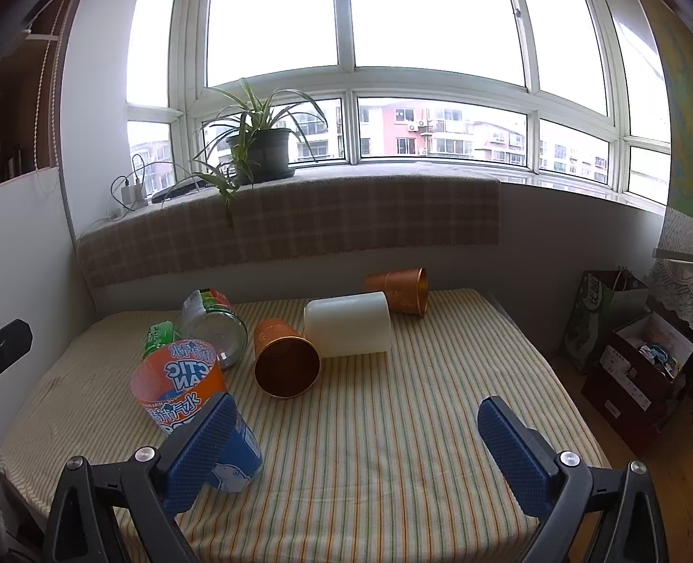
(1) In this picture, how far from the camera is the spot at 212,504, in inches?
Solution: approximately 7.0 inches
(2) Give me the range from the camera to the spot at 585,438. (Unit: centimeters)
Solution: approximately 18.9 centimeters
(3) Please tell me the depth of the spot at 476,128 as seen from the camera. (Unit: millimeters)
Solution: approximately 1167 millimeters
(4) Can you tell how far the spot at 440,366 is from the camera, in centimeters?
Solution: approximately 33.0 centimeters
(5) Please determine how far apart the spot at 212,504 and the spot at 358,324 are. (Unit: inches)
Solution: approximately 9.6 inches
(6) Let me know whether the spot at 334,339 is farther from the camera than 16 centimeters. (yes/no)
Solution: yes
